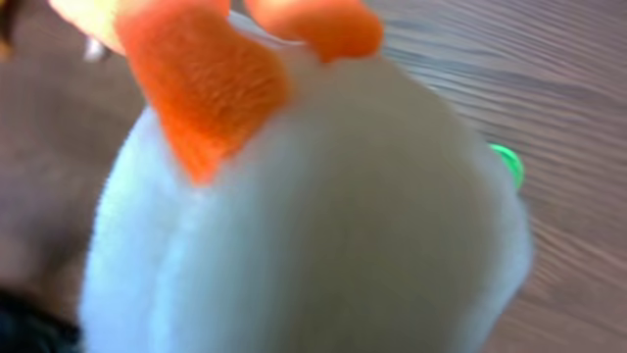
How far is it from pixel (x=625, y=162) over to pixel (x=621, y=151)? Report lengths in centimetres. A rough figure will do.
1 cm or so.
What's the 3D distance pixel (x=573, y=21) to pixel (x=478, y=47)? Report lengths in centimetres. A rough figure will do.
Straight line: 7 cm.
Between pixel (x=45, y=185) and pixel (x=35, y=70), what's the distance? Report lengths in centimetres. A rough figure will do.
My estimate is 14 cm.
Which is closer: pixel (x=45, y=185), pixel (x=625, y=162)?
Pixel (x=625, y=162) is the nearer one.
What's the range from the camera to pixel (x=35, y=70)? Report lengths in centimetres. A rough figure will do.
I'd estimate 36 cm.
